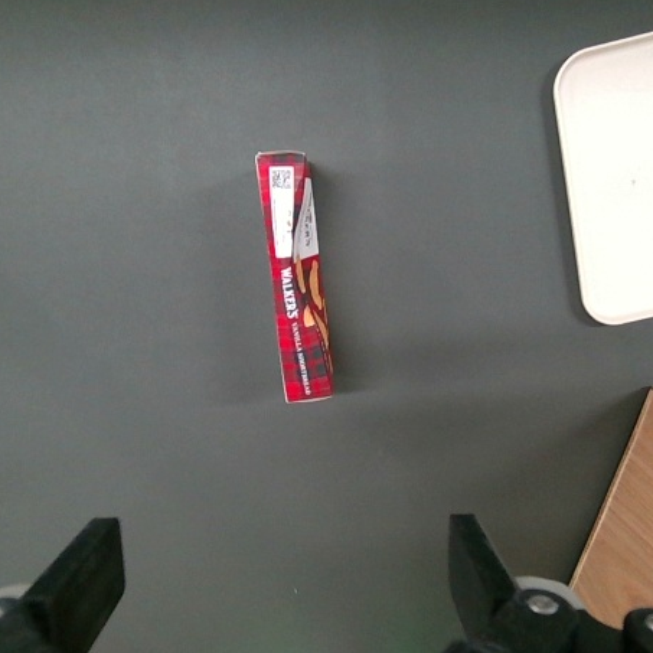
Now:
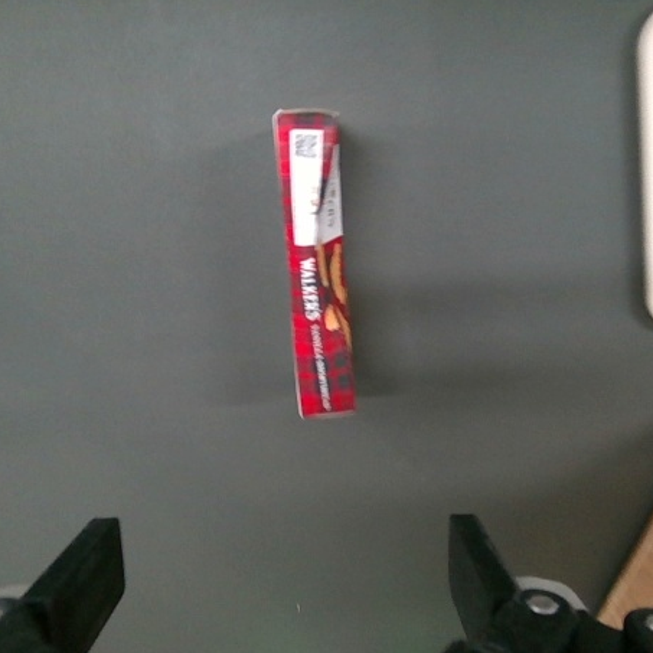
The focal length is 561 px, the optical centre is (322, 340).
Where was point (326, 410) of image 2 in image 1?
[307, 395]
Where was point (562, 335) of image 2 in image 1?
[512, 332]
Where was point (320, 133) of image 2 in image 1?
[292, 168]
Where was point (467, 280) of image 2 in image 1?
[427, 288]
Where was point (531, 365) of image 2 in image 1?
[487, 359]
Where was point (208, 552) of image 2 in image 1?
[213, 540]
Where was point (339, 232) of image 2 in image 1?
[316, 251]
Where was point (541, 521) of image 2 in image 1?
[508, 500]
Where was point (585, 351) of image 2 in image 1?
[533, 345]
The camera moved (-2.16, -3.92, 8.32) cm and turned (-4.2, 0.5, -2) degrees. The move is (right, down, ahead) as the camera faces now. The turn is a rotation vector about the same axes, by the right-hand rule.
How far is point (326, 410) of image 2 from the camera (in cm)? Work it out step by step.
In image 1: (307, 395)
Lens distortion: small
Corrected for the turn = (307, 395) rotated by (4.2, -0.5, 2) degrees = (301, 353)
Disparity in y = 353 - 410 = -57 px
Pixels from centre = 353 - 340 = 13 px
Depth = (focal length * move down - pixels from centre * move ahead) / disparity = (561 * (-3.92) - 13 * 8.32) / (-57) = (-2199.12 - 108.16) / (-57) = -2307.28 / (-57) = 40.5 cm
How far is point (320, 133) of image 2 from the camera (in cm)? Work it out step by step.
In image 1: (292, 168)
Lens distortion: small
Corrected for the turn = (292, 168) rotated by (4.2, -0.5, 2) degrees = (293, 121)
Disparity in x = 293 - 320 = -27 px
Pixels from centre = 293 - 322 = -29 px
Depth = (focal length * move right - pixels from centre * move ahead) / disparity = (561 * (-2.16) - (-29) * 8.32) / (-27) = (-1211.76 - (-241.28)) / (-27) = -970.48 / (-27) = 35.9 cm
